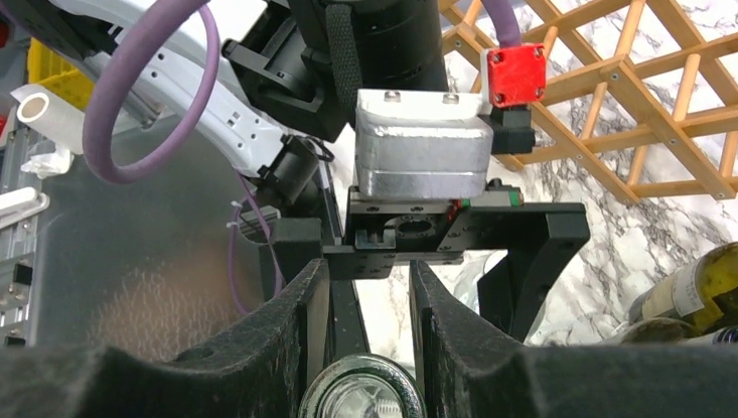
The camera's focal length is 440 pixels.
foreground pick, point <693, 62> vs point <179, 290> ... Point <693, 62>.
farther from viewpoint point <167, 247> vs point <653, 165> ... Point <167, 247>.
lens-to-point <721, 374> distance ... 32 millimetres.
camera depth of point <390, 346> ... 555 millimetres.
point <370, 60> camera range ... 205 millimetres.
